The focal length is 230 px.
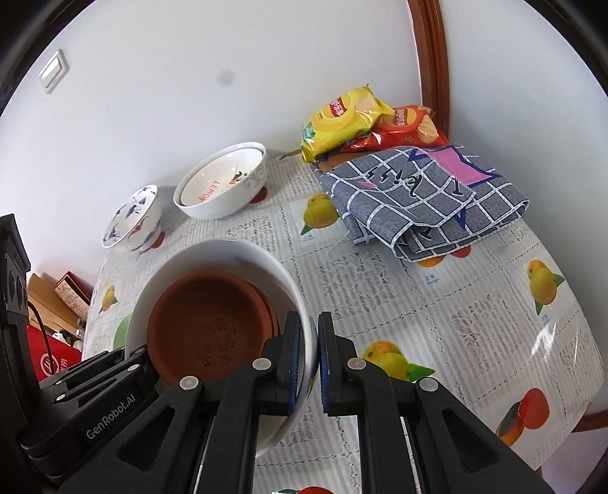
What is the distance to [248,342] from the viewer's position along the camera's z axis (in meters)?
0.117

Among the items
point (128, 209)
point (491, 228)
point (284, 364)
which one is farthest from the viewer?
point (128, 209)

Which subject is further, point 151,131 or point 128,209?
point 128,209

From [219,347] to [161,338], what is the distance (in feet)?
0.114

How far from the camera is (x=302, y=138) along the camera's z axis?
15.48 inches

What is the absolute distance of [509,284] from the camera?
0.684 ft

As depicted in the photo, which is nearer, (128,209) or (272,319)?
(272,319)

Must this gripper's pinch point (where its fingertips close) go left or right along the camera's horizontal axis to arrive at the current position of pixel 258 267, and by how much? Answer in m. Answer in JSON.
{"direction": "left", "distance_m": 0.029}

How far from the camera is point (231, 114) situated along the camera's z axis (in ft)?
1.348

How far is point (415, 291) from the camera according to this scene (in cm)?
24.3

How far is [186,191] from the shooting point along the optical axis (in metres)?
0.413

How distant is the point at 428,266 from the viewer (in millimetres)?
255

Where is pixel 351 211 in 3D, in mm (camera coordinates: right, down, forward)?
(51, -57, 274)

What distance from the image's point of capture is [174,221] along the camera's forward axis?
45.9 centimetres

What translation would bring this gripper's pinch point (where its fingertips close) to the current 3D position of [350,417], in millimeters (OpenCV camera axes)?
(38, 115, 56)

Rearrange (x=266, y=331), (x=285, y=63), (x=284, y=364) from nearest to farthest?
(x=284, y=364), (x=266, y=331), (x=285, y=63)

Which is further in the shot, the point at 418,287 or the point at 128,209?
the point at 128,209

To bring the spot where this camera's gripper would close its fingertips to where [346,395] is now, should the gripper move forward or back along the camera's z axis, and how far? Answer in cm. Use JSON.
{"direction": "back", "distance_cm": 6.2}

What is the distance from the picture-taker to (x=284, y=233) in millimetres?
345

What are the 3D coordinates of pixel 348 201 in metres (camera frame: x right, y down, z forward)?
(0.048, -0.070, 0.276)

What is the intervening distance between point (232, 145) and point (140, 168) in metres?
0.237

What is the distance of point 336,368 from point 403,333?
174mm

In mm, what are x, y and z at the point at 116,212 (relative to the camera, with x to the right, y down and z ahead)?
(-474, -113, 423)

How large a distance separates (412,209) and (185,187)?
417 millimetres

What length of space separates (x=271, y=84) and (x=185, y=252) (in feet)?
1.438

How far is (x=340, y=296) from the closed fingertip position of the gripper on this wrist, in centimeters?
14.1

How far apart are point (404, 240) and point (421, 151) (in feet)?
0.544
